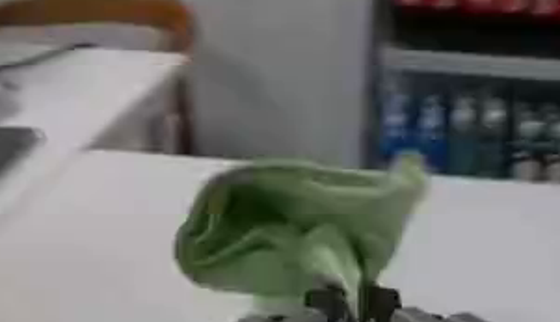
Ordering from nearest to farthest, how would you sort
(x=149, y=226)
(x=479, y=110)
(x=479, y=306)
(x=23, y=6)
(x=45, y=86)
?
(x=479, y=306) → (x=149, y=226) → (x=45, y=86) → (x=479, y=110) → (x=23, y=6)

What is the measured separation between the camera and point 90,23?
1703 mm

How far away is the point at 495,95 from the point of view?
147.2 centimetres

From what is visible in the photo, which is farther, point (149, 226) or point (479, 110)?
point (479, 110)

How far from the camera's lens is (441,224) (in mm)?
547

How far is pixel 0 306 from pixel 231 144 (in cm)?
168.7

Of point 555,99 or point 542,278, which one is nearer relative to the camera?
point 542,278

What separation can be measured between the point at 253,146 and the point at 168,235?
158.8 cm

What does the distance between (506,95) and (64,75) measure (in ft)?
3.426

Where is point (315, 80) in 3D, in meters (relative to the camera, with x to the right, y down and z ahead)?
(0.116, -0.256, 1.961)

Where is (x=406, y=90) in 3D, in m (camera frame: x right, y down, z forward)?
(0.319, -0.177, 1.523)

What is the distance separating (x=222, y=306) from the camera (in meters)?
0.444

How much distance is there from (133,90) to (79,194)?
0.303m

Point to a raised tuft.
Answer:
[298, 229]

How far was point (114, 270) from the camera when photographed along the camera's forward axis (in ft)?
1.588

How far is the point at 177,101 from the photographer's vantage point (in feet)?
5.074

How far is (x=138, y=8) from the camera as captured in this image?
1657 mm

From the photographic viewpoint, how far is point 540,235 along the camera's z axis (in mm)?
529
